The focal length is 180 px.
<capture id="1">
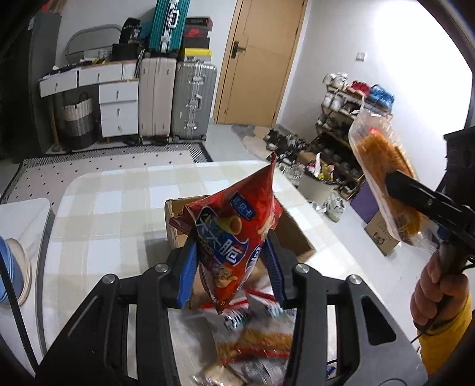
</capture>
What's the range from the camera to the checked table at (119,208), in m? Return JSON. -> {"value_m": 0.5}
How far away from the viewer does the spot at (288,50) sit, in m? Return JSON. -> {"value_m": 2.2}
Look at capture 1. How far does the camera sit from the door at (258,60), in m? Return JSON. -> {"value_m": 2.2}
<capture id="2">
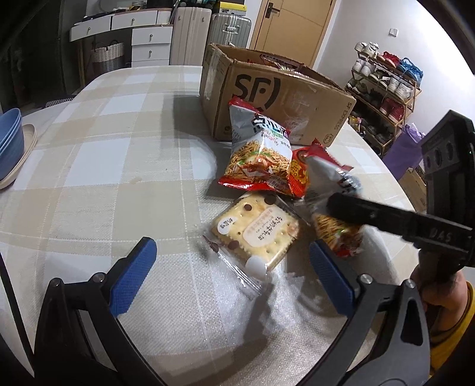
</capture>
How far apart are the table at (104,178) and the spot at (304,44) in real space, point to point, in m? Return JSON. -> {"value_m": 3.0}
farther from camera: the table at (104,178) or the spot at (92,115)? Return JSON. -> {"value": "spot at (92,115)"}
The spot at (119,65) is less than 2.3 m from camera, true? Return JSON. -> {"value": true}
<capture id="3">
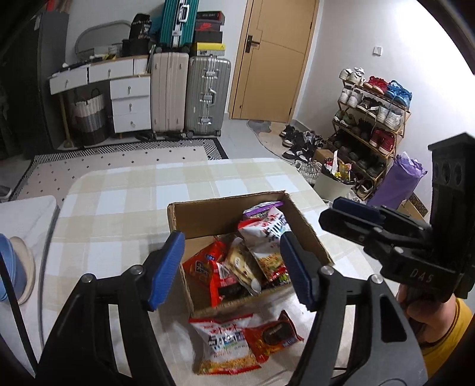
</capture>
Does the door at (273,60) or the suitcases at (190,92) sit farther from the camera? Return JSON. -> {"value": "door"}
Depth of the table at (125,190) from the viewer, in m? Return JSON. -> {"value_m": 0.5}
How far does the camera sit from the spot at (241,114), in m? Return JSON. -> {"value_m": 2.5}
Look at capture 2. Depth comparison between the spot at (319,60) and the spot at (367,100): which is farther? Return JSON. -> {"value": "spot at (319,60)"}
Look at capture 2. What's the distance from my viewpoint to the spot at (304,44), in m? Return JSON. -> {"value_m": 1.9}
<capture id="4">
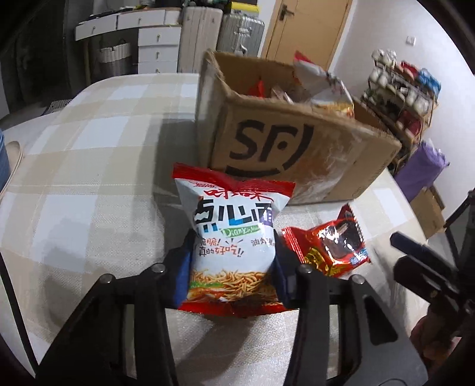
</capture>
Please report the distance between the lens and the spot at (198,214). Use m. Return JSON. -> {"value_m": 0.1}
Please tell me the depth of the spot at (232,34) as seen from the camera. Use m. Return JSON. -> {"value_m": 1.2}
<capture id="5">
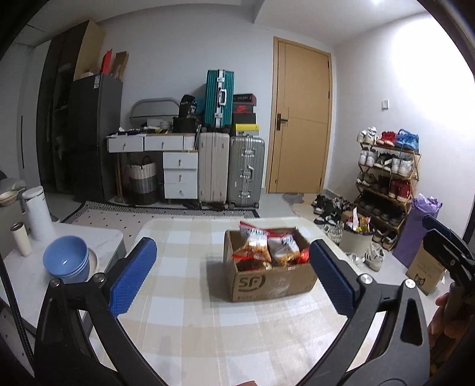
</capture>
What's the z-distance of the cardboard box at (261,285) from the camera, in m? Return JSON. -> {"value_m": 0.4}
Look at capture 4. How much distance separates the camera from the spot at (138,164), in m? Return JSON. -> {"value_m": 0.2}
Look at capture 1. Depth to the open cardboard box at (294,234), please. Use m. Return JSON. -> {"value_m": 0.4}
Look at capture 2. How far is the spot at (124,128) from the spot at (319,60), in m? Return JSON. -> {"value_m": 3.1}
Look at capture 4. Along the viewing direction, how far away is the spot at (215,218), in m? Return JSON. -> {"value_m": 0.1}
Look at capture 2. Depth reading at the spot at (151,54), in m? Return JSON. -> {"value_m": 1.3}
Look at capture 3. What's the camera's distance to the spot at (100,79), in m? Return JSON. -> {"value_m": 1.2}
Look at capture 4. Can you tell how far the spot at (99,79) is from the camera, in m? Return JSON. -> {"value_m": 1.2}
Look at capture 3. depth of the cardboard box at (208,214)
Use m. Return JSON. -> {"value_m": 0.4}
